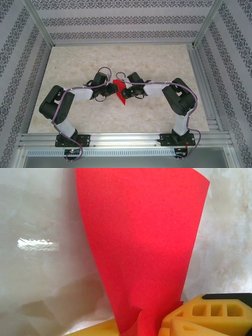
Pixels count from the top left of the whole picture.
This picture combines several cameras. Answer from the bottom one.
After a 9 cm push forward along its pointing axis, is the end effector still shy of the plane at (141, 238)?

no

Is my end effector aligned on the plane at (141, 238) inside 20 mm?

no

